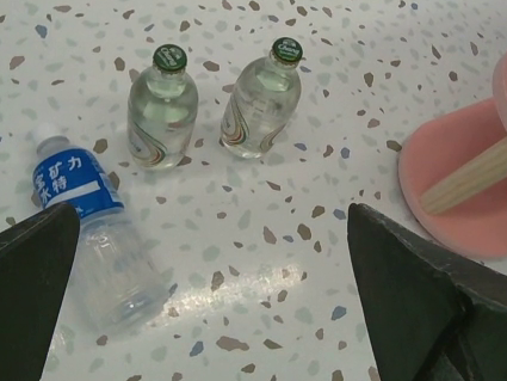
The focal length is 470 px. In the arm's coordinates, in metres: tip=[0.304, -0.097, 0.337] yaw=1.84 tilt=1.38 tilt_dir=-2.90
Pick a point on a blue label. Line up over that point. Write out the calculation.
Blue label: at (70, 174)
Spot straight below the gripper: (154, 342)
Offset right in the image ≈ -0.090 m
Offset up in the image ≈ 0.130 m
Image right, in the arm's axes = (cos(yaw), sin(yaw)) = (cos(1.84), sin(1.84)) = (-0.266, 0.964)
Image up, in the arm's axes = (-sin(yaw), cos(yaw)) = (-0.964, -0.266)
Move = offset right × image right + offset up × image up = -0.090 × (-0.266, 0.964) + 0.130 × (-0.964, -0.266) = (-0.101, -0.121) m
New position = tip + move = (0.304, -0.097) + (-0.101, -0.121) = (0.203, -0.218) m
Distance to move = √((-0.101)² + (-0.121)²) = 0.158 m
Lined up before moving (within 0.02 m)? 0.158 ≥ 0.02, so no
